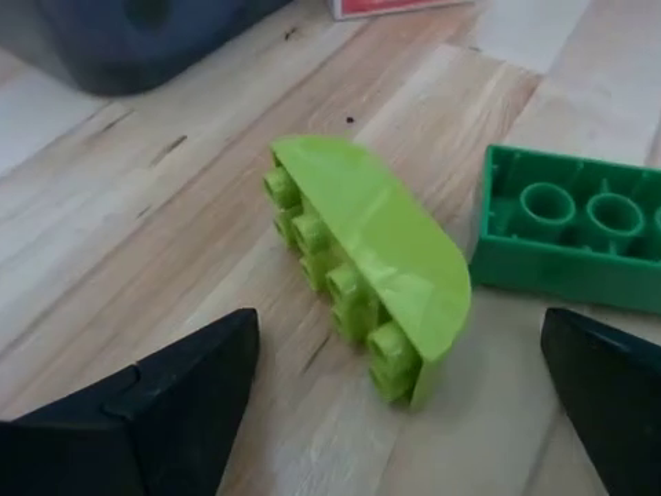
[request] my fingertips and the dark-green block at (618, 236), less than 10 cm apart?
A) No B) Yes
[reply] B)
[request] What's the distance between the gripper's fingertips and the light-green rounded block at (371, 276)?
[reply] 2.8 cm
